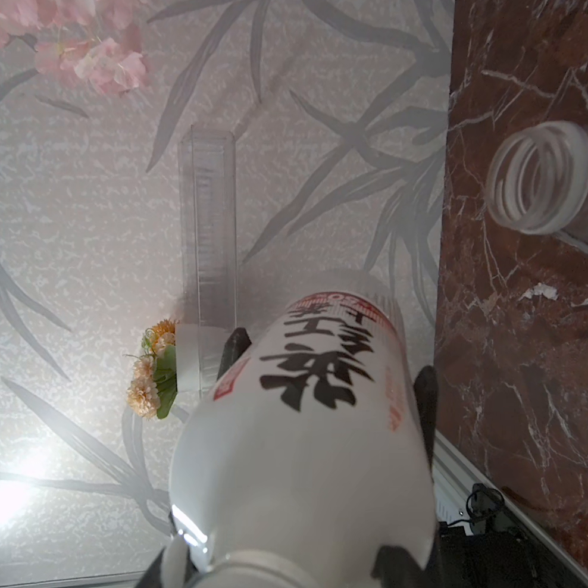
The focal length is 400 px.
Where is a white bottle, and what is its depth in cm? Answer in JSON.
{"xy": [299, 471], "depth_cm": 8.7}
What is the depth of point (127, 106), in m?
0.592
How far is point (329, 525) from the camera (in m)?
0.084
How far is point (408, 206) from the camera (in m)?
0.668
